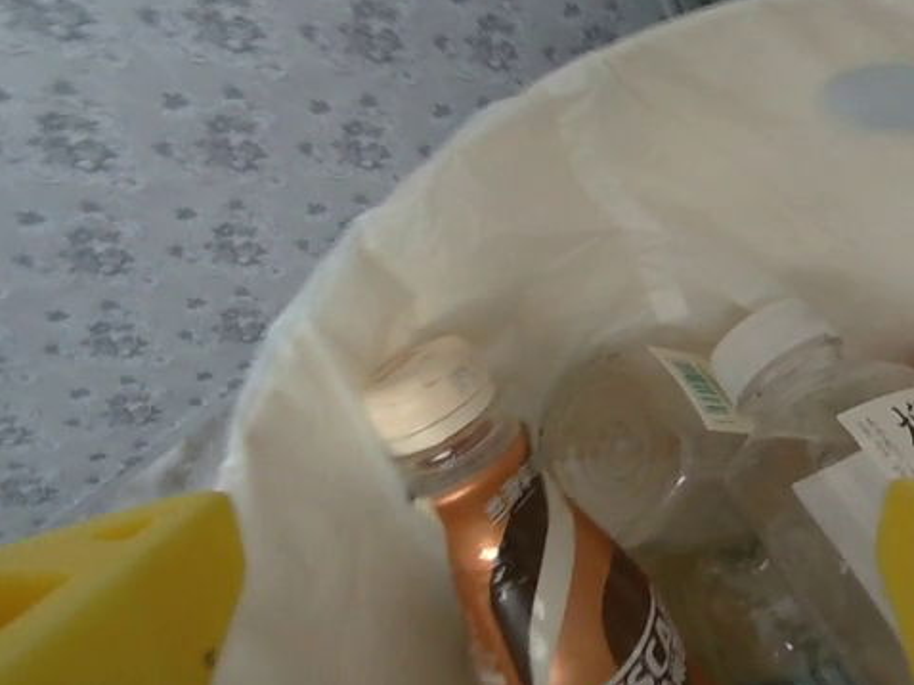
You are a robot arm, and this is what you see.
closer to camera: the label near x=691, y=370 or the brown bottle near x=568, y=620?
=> brown bottle
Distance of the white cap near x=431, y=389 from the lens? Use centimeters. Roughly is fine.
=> 19
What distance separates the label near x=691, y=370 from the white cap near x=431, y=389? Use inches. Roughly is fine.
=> 4
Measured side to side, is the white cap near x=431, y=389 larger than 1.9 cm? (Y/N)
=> Y
